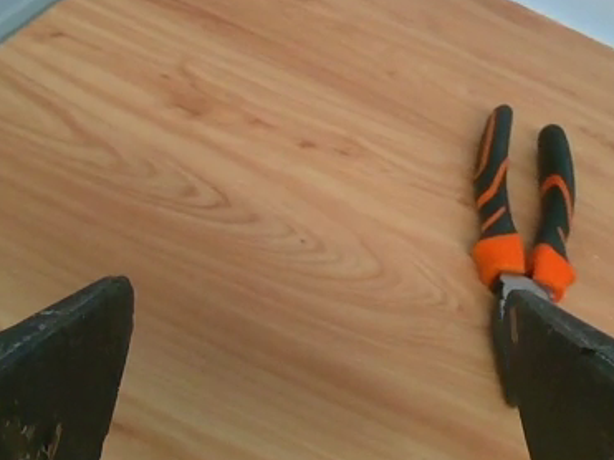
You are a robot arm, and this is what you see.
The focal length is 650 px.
Query: The pliers: left or right of the hand?
Result: From what I can see, right.
Query: Along the approach axis, how far is the pliers ahead of the jaws?
Result: Around 113 millimeters forward.
